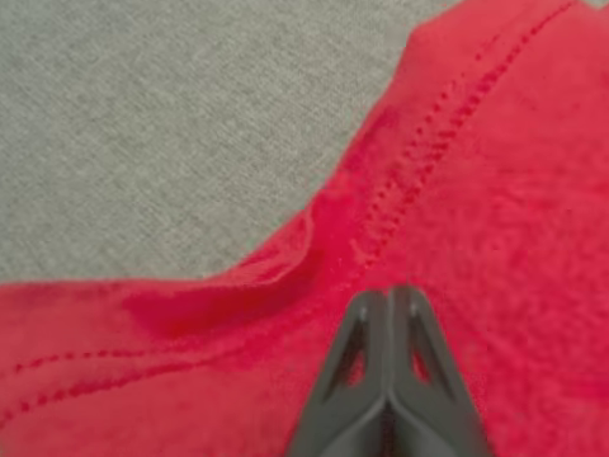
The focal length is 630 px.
<question>is pixel x=296, y=65 closer than 4.1 inches to the camera</question>
<answer>no</answer>
<question>Please compare pixel x=58, y=50 and pixel x=146, y=260 and say which is nearer to the camera. Tell me briefly.</question>
<answer>Looks like pixel x=146, y=260.</answer>
<question>Tell me if pixel x=34, y=164 is nearer to the camera than 3.4 inches.</question>
<answer>no</answer>
<question>How far does pixel x=166, y=39 lie from the point of view of this shot? Tell me briefly.</question>
<answer>Looks like 7.8 inches.</answer>
<question>Tell me how far it is between pixel x=146, y=260 and pixel x=296, y=65. Answer in a sentence.</question>
<answer>The distance is about 2.8 inches.</answer>
